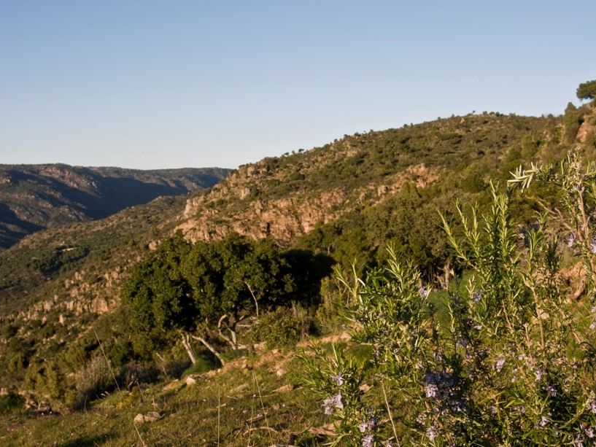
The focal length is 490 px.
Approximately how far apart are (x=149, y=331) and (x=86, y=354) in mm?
18695

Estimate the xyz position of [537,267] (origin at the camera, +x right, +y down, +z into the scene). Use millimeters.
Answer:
(1362, 249, 2800)

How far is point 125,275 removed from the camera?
5371 centimetres

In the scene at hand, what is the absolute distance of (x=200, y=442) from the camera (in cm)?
666

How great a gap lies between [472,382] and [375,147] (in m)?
70.0

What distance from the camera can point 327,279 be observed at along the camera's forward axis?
2226cm

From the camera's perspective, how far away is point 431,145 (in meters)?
65.7

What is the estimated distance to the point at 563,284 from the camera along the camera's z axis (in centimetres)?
295

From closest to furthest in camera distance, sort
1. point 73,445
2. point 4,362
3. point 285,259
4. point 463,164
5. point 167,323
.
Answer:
point 73,445, point 167,323, point 285,259, point 4,362, point 463,164

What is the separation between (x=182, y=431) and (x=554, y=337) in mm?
6074

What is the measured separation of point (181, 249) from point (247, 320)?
6.36 meters

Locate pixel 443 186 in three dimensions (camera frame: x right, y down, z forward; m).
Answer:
(12.18, -3.12, 41.12)

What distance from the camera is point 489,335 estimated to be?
2753mm

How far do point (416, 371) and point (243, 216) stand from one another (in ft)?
179

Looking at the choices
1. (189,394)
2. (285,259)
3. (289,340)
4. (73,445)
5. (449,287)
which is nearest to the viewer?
(449,287)

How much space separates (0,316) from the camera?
6144cm

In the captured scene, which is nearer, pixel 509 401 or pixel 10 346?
pixel 509 401

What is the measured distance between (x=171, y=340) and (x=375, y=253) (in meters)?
12.3

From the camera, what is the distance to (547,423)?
255 centimetres

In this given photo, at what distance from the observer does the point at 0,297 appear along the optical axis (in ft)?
251

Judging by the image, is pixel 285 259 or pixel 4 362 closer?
pixel 285 259

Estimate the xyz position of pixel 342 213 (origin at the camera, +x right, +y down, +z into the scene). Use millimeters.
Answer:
(4562, -1051, 50149)

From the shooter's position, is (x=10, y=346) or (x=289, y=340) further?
(x=10, y=346)
